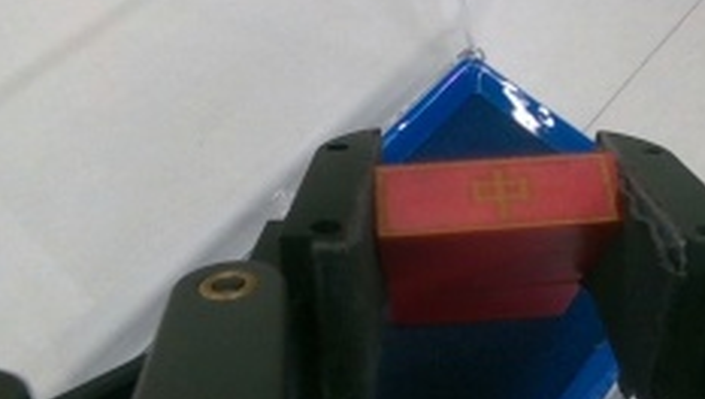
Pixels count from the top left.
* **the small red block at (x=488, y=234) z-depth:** 94 millimeters
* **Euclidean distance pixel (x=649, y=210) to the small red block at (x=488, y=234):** 23 millimeters
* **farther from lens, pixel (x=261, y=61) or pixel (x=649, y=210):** pixel (x=261, y=61)
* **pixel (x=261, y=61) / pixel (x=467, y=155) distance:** 72 millimeters
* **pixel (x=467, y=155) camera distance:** 171 millimeters
